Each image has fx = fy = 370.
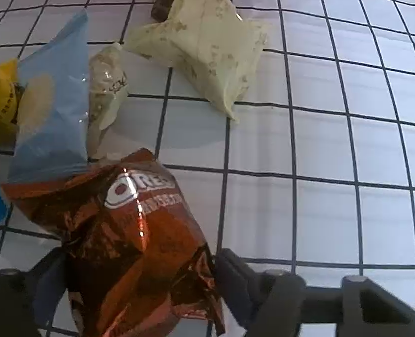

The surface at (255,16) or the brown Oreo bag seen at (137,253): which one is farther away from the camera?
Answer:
surface at (255,16)
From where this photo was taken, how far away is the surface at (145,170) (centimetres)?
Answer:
13
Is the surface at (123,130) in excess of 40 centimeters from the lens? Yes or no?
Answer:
no
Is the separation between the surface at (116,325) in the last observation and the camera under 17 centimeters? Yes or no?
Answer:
yes
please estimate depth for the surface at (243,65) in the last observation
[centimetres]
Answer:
20
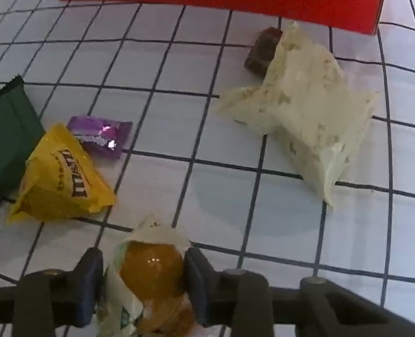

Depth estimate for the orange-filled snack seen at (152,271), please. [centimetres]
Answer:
12
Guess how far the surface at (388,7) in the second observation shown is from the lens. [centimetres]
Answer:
26
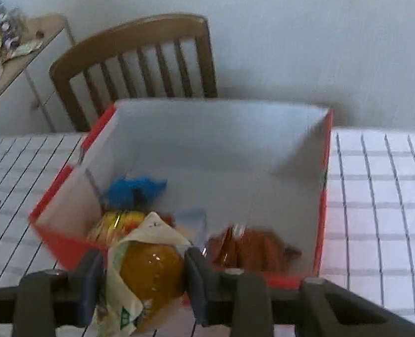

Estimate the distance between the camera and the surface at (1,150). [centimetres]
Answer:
63
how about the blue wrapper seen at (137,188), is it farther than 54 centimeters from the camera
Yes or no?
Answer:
no
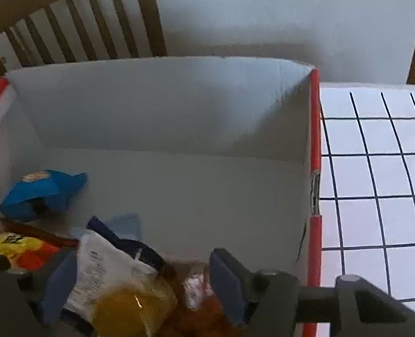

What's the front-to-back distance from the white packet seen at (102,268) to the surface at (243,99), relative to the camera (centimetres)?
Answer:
4
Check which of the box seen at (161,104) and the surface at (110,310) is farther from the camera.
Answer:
box seen at (161,104)
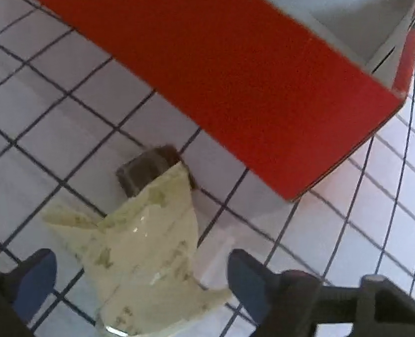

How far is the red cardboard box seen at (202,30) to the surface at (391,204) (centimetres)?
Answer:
19
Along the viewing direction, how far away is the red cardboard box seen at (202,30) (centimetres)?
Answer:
17
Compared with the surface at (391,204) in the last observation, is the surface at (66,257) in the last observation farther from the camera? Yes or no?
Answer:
no
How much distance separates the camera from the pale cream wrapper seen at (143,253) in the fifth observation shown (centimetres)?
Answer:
14
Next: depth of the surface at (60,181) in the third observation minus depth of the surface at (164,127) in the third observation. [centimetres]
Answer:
-10
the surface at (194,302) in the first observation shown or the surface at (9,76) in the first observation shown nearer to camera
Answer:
surface at (194,302) in the first observation shown
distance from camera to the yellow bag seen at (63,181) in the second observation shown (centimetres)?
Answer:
17
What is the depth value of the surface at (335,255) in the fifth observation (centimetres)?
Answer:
22
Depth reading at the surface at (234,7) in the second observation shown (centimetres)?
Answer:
26
